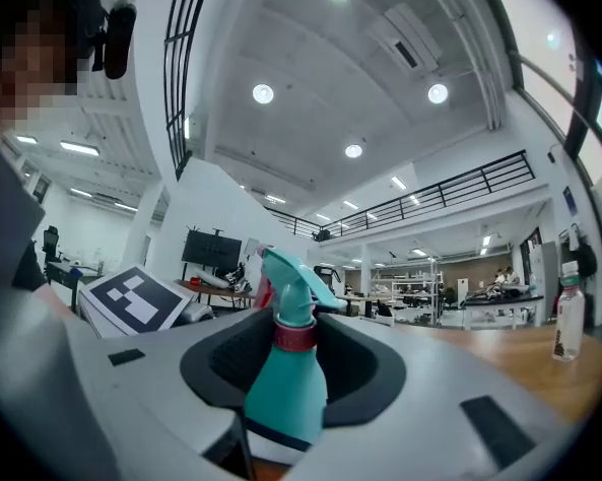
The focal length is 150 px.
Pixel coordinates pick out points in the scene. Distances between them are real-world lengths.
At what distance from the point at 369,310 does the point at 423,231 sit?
7.388ft

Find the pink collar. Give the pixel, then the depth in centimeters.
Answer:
[294, 336], 8.7 centimeters

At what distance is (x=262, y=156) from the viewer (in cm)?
439.3

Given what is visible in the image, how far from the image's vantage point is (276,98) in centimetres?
284.1

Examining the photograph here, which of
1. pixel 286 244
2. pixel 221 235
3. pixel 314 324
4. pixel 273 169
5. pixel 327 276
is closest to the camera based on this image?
pixel 314 324

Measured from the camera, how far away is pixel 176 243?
245.6 cm

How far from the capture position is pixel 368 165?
435.4 centimetres

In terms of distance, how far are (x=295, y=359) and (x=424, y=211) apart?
4530 millimetres

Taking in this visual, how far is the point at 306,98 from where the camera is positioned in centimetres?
283.0

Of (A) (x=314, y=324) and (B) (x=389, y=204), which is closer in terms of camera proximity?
(A) (x=314, y=324)

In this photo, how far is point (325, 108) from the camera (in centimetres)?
299.4

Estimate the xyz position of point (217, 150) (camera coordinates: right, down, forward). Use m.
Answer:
(-2.663, -2.875, 4.112)

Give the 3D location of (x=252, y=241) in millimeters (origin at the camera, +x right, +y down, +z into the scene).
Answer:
(-1048, 13, 3206)

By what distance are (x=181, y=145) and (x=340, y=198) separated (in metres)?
5.167

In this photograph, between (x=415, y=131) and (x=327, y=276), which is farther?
(x=415, y=131)

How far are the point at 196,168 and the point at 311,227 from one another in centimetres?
420.9

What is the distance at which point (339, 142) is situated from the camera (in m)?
3.805

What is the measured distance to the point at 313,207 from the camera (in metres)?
6.258
